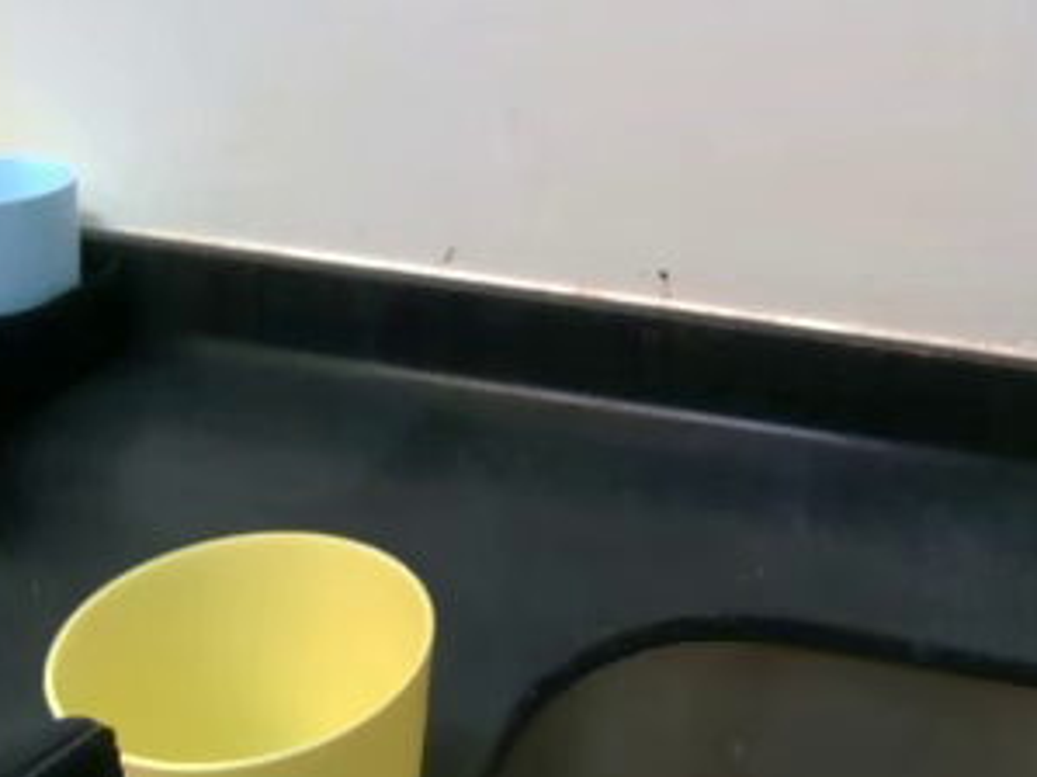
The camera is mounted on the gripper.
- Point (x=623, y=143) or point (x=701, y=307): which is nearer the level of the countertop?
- Point (x=701, y=307) is lower.
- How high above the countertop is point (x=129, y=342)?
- Its height is 0.0 inches.
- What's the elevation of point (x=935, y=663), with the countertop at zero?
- It's 0.0 inches up.
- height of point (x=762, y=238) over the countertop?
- Its height is 3.2 inches.
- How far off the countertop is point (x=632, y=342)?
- Its height is 1.3 inches.
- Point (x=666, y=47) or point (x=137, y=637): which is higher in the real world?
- It's point (x=666, y=47).
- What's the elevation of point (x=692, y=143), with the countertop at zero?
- Its height is 4.7 inches.
